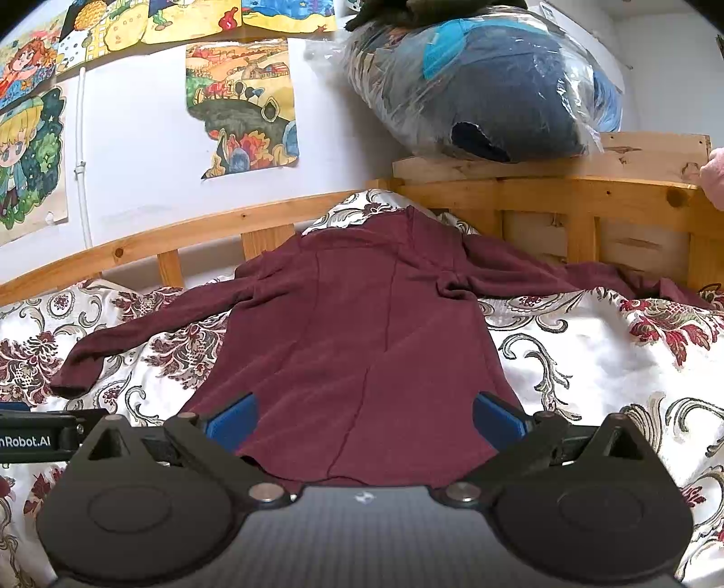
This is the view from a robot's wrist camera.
Operator: Which is nearer to us in this shot, the point at (289, 300) or the bedspread @ (588, 362)?
Robot: bedspread @ (588, 362)
Operator: Which is nearer to us in this shot, the point at (247, 235) or the point at (465, 361)?
Robot: point at (465, 361)
Operator: Which is nearer to us in this shot, the point at (512, 214) or the point at (558, 137)?
Robot: point at (558, 137)
Operator: Which is nearer to us in this shot, the point at (406, 320) or the point at (250, 45)?
Robot: point at (406, 320)
Operator: Give an estimate of the distance between the bedspread @ (588, 362) and the point at (512, 214). I need it in cm. Digits only.
Robot: 35.7
Operator: How far is the point at (289, 300) located from the point at (558, 137) (cm)? Digits only.
Robot: 43.5
